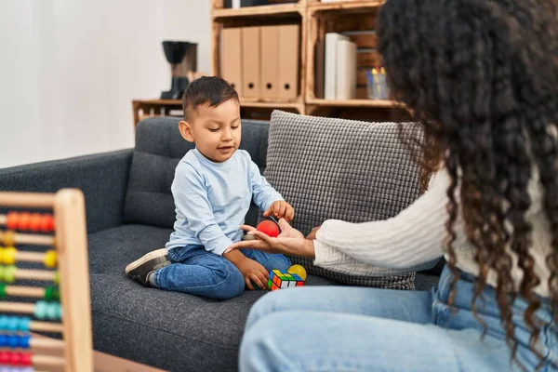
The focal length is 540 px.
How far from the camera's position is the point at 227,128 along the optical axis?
1424 millimetres

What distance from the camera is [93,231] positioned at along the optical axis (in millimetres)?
1985

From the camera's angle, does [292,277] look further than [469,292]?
Yes

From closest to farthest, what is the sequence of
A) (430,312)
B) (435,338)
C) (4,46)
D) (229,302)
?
(435,338)
(430,312)
(229,302)
(4,46)

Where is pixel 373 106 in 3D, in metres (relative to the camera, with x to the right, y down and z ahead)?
(0.47, -0.40, 2.68)

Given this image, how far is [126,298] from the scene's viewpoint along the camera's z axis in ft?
4.35

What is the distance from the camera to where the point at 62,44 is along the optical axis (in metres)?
3.34

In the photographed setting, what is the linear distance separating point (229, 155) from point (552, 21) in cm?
86

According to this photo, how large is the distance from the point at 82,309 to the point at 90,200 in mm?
1202

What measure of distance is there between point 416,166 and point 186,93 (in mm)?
652

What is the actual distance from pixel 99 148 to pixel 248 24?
138 centimetres

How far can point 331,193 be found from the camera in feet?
4.97

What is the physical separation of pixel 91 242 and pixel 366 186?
3.21ft

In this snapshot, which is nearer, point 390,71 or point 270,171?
point 390,71

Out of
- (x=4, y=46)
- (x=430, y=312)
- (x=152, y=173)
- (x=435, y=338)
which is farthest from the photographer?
(x=4, y=46)

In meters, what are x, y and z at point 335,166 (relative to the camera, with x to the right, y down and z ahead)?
(0.16, -0.05, 1.53)

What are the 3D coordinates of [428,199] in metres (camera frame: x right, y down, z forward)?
(0.26, 0.02, 0.93)

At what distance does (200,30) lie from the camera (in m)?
3.44

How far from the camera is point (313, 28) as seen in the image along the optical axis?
2.61 metres

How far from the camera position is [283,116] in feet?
5.53

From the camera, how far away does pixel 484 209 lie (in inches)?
33.3

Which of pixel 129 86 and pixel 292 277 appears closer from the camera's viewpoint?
pixel 292 277

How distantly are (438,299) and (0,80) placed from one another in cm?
291
